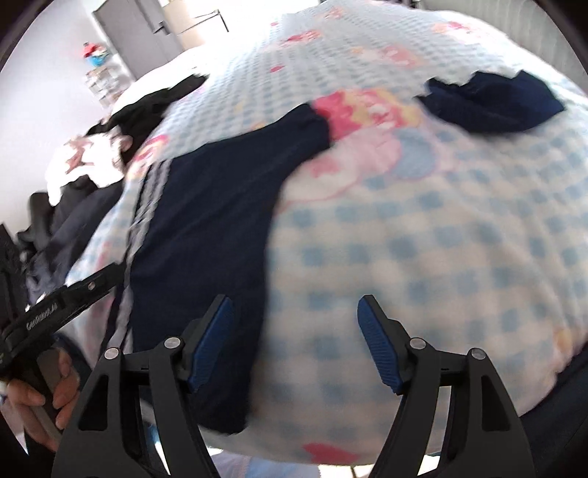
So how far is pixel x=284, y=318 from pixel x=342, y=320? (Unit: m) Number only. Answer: 0.035
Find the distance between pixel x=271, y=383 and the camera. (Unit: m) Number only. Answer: 0.116
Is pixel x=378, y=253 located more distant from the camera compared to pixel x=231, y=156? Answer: no
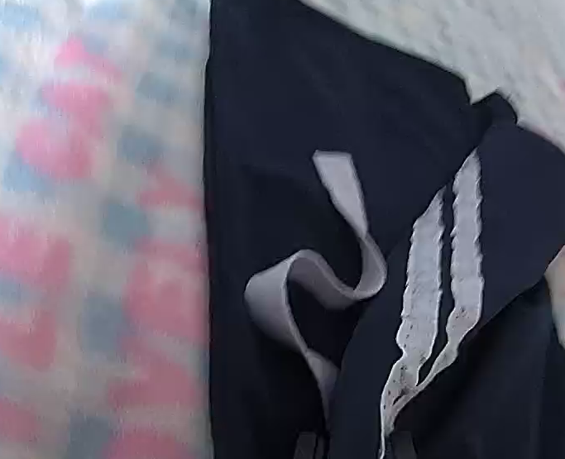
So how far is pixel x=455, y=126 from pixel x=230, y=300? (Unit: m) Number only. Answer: 0.162
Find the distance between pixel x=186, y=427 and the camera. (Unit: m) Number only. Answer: 0.112
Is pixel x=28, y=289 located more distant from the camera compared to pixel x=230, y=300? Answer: no
